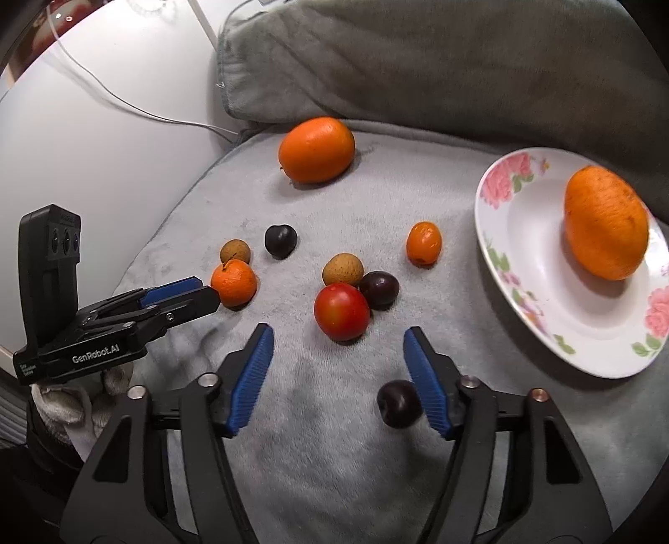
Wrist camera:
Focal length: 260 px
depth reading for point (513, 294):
4.1 inches
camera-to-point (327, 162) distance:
8.8 inches
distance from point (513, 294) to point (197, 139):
17.7 inches
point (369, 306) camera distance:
6.2 inches
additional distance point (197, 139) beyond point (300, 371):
7.6 inches
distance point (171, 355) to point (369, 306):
6.8 inches
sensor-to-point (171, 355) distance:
7.1 inches
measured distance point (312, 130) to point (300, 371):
7.9 inches
